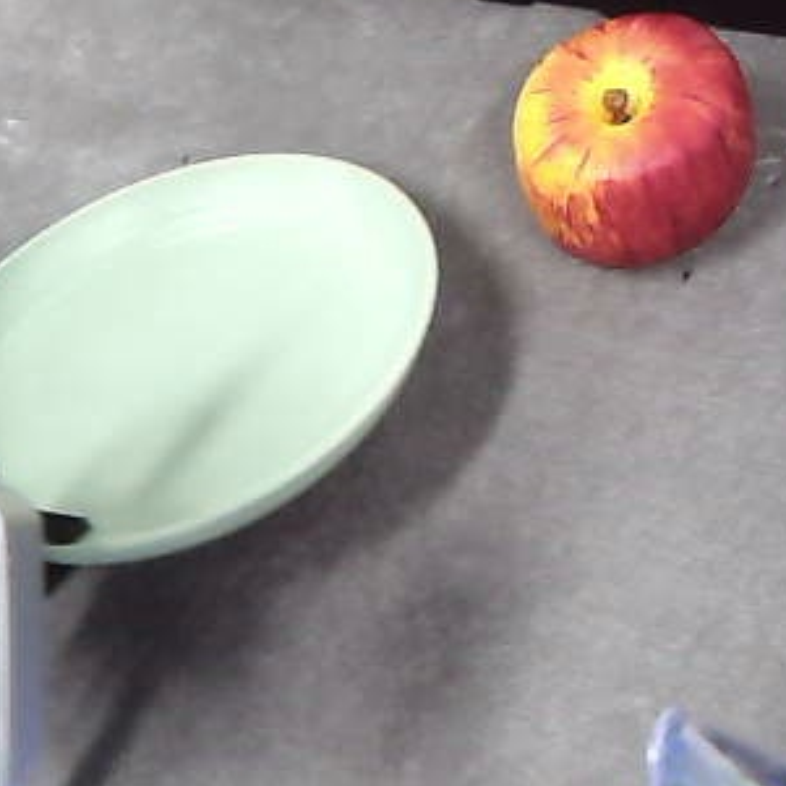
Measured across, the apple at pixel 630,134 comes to 70 millimetres.
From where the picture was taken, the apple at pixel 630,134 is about 343 millimetres away.
